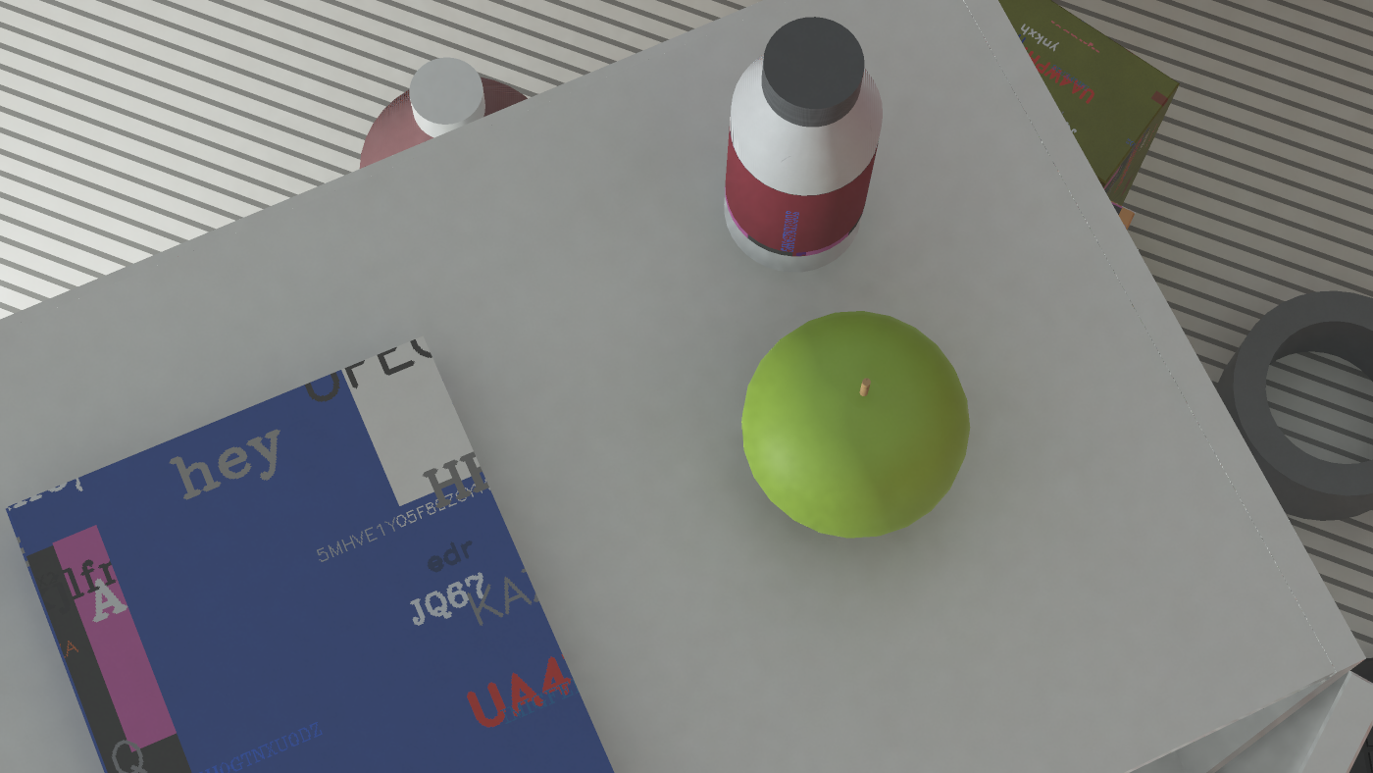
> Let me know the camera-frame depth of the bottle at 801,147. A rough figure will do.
75 cm
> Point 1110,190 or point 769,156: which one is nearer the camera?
Point 769,156
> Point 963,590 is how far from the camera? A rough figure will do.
80 cm
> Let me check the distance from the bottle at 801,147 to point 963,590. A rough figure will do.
16 cm
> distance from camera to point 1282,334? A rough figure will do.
126 cm
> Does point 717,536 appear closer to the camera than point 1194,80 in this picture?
Yes
